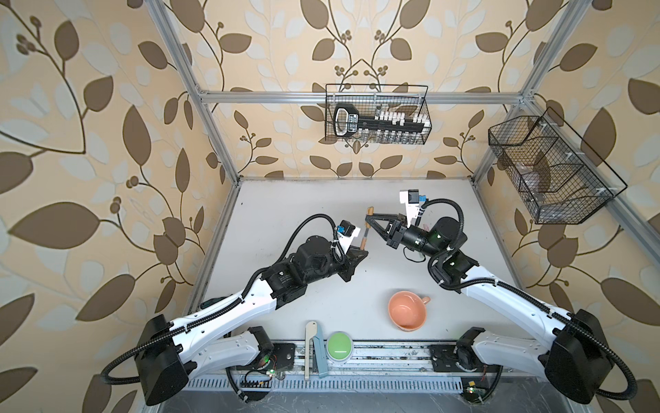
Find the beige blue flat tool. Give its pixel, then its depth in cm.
(314, 332), 76.5 cm
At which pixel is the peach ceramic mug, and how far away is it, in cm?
(407, 310), 83.3 cm
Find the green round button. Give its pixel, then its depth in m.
(340, 346), 0.750 m
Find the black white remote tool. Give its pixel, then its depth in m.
(347, 122), 0.853 m
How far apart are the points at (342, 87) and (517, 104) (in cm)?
65.0
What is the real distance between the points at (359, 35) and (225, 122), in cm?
61.8
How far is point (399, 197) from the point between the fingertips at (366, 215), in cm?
10.1
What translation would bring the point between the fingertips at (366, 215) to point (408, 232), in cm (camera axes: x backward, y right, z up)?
4.6, 9.8, -3.9
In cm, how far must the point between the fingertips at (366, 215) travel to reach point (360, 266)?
14.5
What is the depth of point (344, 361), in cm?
73.6
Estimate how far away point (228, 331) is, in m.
0.467
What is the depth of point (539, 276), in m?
0.873
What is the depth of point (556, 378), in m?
0.434
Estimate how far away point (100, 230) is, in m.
0.578
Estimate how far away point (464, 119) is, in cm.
101.9
